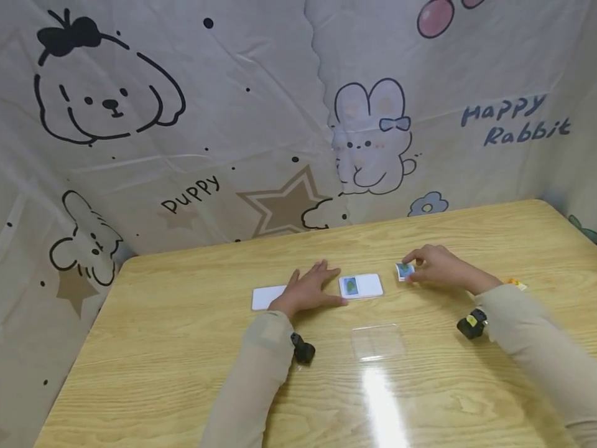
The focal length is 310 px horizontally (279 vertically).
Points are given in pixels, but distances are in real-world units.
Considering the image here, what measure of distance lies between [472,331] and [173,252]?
25.62 inches

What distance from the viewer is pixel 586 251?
0.57 m

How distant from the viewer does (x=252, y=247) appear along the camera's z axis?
716mm

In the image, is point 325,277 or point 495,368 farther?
point 325,277

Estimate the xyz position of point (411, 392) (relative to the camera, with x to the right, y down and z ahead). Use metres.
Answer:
(0.162, 0.269, 0.441)

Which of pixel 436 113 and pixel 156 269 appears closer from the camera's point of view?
pixel 436 113

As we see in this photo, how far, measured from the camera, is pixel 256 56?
45.9 cm

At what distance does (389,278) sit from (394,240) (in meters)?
0.11

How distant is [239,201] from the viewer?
649 mm

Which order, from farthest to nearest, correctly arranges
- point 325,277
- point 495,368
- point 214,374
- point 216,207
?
point 216,207 > point 325,277 > point 214,374 > point 495,368

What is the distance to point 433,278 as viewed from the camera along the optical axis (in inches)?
19.54

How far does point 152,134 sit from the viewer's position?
20.90 inches

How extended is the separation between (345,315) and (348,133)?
0.37 m

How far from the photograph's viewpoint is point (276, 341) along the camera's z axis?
43.9 cm

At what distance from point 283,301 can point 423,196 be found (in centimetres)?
40.3

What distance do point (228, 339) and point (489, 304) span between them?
0.42 metres

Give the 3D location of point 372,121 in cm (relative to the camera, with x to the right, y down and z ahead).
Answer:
(13.0, -20.1, 54.1)

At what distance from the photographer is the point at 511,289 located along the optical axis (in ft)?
1.34

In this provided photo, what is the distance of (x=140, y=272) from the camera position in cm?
71.7

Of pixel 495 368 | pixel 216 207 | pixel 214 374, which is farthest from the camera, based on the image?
pixel 216 207

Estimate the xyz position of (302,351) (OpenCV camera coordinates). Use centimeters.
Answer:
(0.6, 21.8, 47.2)

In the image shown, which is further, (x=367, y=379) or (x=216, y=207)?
(x=216, y=207)

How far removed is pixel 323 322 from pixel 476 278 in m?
0.26
